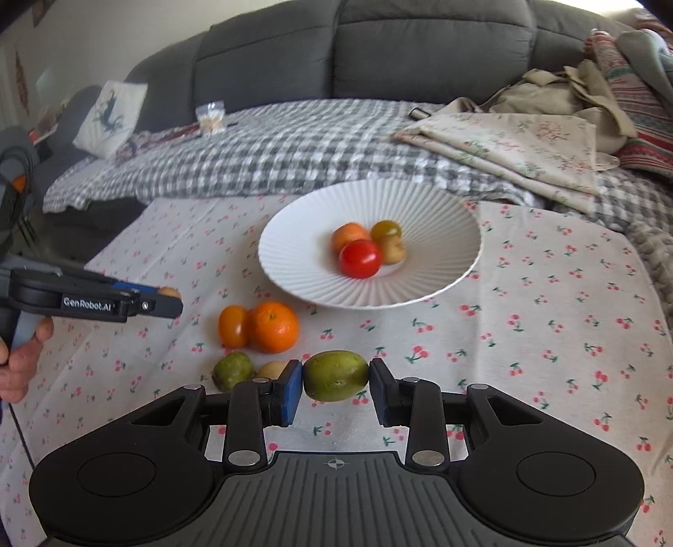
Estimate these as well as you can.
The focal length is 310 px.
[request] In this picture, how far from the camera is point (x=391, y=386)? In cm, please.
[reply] roughly 10.4 cm
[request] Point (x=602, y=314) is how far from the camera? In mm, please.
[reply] roughly 210 mm
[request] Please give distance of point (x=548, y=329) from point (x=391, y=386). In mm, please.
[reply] roughly 198 mm
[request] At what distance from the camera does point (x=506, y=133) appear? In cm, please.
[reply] roughly 43.6 cm
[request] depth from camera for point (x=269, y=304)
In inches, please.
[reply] roughly 9.7 in
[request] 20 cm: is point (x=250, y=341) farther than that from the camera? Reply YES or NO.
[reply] YES
